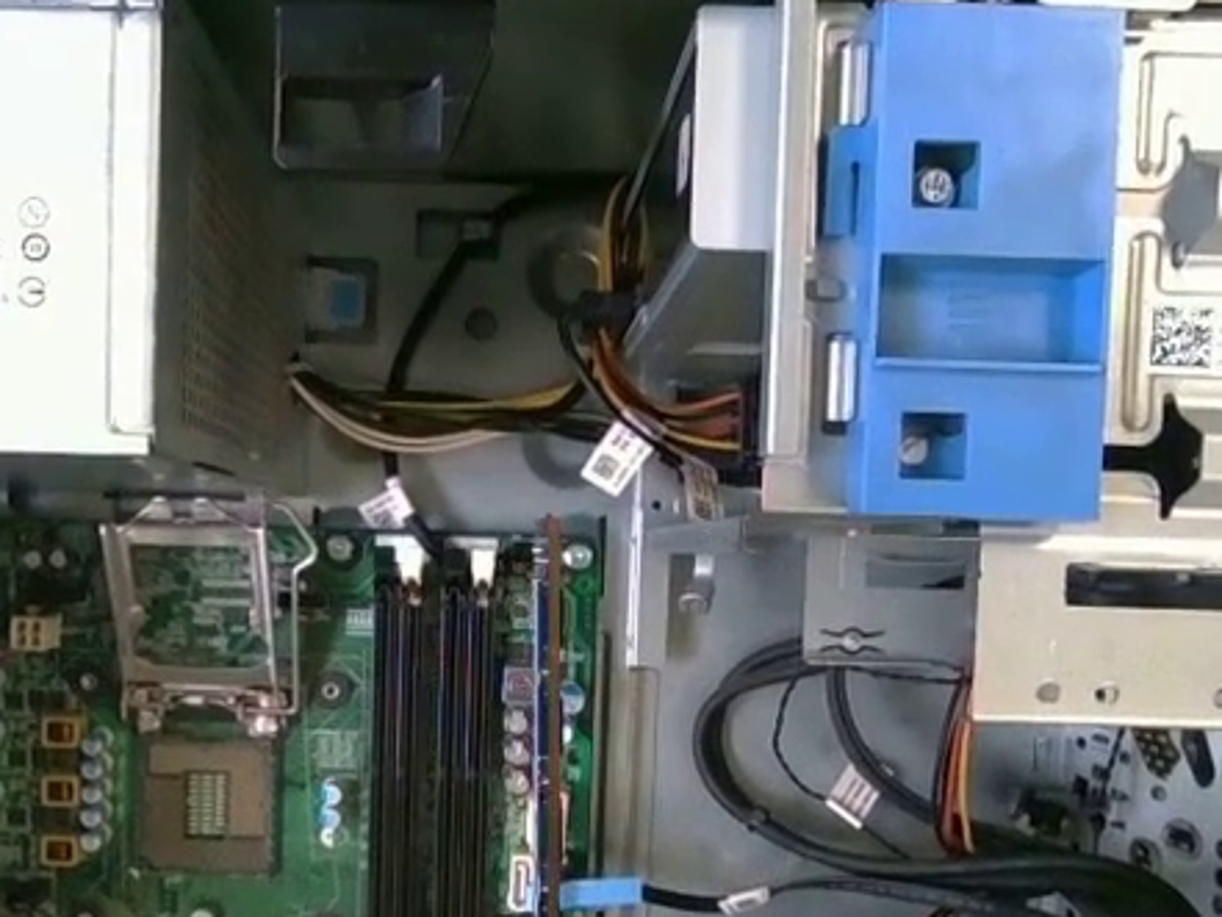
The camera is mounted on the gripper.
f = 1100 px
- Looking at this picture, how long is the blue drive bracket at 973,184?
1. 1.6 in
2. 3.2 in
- 2
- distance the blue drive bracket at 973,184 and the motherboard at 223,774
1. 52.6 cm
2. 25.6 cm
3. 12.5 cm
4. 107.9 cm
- 2
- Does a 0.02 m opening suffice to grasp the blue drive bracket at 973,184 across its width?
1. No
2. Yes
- 1
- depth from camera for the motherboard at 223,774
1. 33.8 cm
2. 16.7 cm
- 1
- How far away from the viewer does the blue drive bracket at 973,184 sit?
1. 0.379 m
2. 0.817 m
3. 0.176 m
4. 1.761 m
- 3
